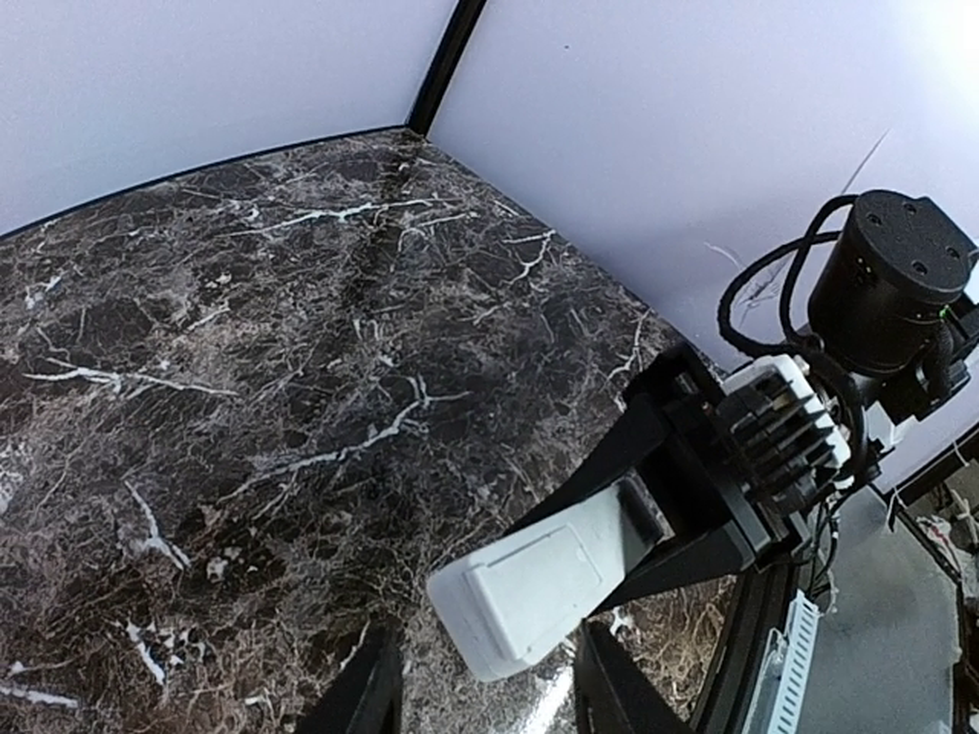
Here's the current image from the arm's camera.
Distance from the fingertips to the remote control: 0.048 m.
